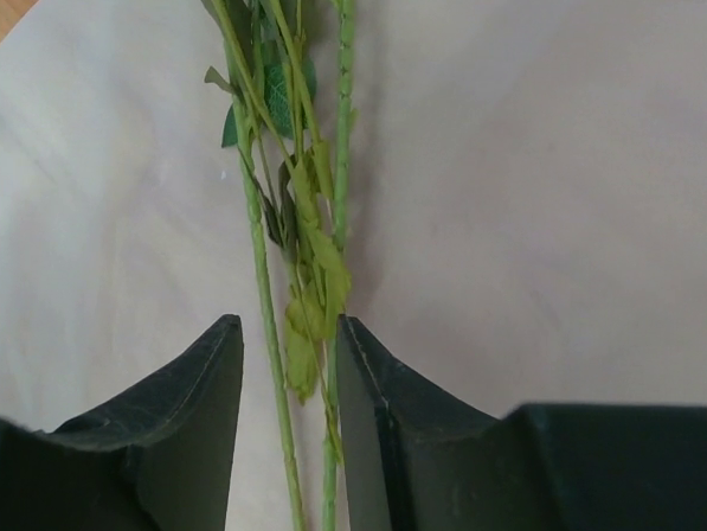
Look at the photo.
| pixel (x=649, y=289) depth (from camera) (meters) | 0.18 |
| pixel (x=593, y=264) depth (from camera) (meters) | 0.19 |
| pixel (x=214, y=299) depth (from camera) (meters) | 0.22 |
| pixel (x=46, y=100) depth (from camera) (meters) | 0.24 |
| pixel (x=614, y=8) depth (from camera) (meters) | 0.19 |
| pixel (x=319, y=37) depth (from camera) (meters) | 0.21 |
